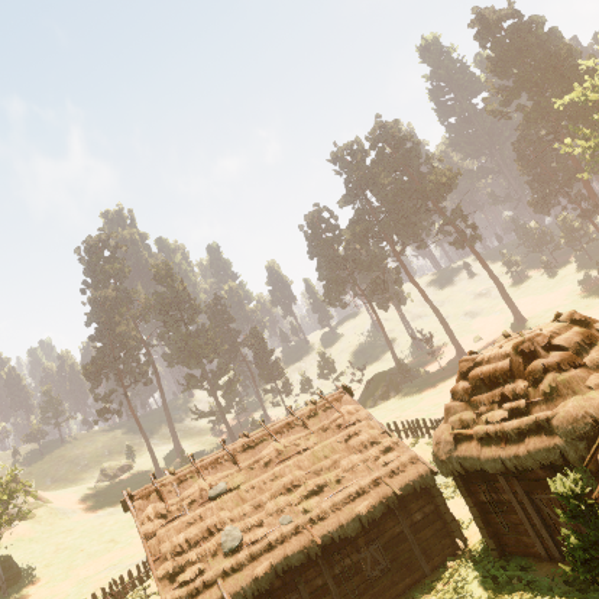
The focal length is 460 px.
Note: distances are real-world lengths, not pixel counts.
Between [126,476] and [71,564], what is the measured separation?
33.3 metres

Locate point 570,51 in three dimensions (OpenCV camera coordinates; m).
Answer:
(33.58, -31.61, 62.47)

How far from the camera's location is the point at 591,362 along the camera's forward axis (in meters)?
15.9

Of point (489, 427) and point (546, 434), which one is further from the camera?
point (489, 427)

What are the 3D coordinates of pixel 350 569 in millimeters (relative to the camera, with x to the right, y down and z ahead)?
(1845, 10813, 19818)

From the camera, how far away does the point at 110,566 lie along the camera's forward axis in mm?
37078

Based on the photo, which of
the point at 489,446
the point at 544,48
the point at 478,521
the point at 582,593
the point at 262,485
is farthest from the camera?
the point at 544,48

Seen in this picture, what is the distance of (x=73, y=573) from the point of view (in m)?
38.6

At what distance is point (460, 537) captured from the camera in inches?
850

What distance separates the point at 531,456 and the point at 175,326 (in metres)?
65.0

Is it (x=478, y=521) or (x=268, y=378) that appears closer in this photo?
(x=478, y=521)

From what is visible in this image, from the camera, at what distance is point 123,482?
69.1 metres

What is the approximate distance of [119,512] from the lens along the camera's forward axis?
5415cm

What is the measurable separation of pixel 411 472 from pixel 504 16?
71.0 metres

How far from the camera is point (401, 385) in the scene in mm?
69469

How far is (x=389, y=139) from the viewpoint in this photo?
247ft

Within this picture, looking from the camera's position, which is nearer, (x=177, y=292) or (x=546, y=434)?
(x=546, y=434)

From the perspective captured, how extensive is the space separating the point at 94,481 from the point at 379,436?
225 ft

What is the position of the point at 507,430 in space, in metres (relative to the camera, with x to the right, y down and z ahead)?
(6.37, 4.09, 16.06)

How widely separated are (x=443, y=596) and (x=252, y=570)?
265 inches

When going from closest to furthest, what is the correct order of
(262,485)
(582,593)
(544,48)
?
(582,593) → (262,485) → (544,48)

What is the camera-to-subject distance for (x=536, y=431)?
1536cm

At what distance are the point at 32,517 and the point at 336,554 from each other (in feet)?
165
